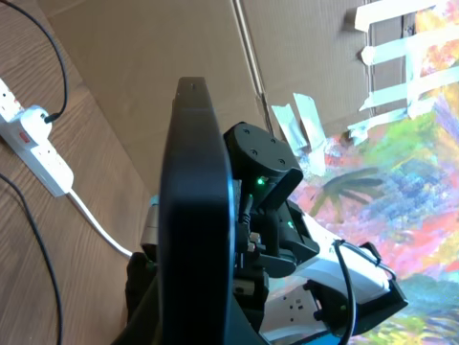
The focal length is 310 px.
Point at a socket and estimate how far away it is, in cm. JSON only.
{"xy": [17, 123], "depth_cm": 43.5}
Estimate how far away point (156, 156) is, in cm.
97.7
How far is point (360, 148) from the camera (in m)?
1.02
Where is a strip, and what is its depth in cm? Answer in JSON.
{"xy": [408, 90], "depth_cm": 91.4}
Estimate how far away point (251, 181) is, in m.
0.24
